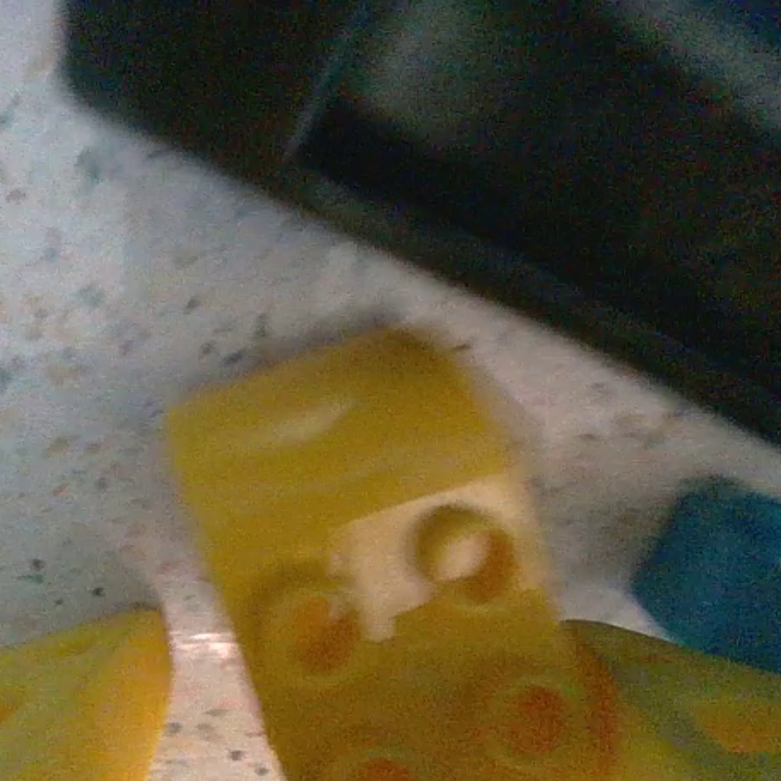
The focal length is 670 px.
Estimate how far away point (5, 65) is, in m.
0.067
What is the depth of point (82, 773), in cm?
6.9
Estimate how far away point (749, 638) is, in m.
0.081
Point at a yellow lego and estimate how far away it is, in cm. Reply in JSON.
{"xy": [352, 482], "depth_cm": 7.2}
